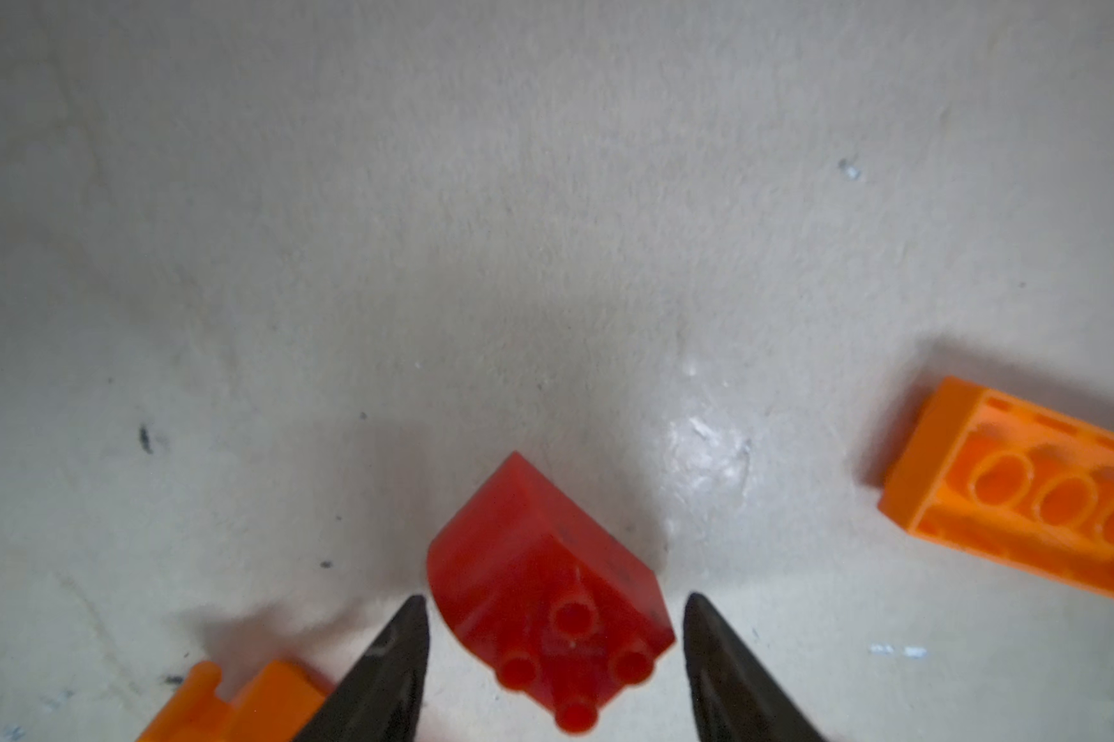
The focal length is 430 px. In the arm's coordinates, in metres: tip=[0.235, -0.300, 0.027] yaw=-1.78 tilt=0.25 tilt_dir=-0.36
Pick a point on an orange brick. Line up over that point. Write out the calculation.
Orange brick: at (1010, 483)
Where the gripper would land: (558, 611)
Offset right in the image ≈ 0.098 m
Offset up in the image ≈ 0.027 m
Image right, in the arm's axes = (cos(yaw), sin(yaw)) = (cos(-1.78), sin(-1.78)) = (-0.208, -0.978)
Image up, in the arm's axes = (-sin(yaw), cos(yaw)) = (0.978, -0.208)
Move = offset right × image right + offset up × image up = 0.098 × (-0.208, -0.978) + 0.027 × (0.978, -0.208) = (0.006, -0.101) m
Goal = tip + move = (0.235, -0.300) + (0.006, -0.101) = (0.241, -0.401) m
Distance to move = √(0.006² + (-0.101)²) = 0.101 m
Lined up before the move (within 0.02 m)? 0.101 ≥ 0.02, so no
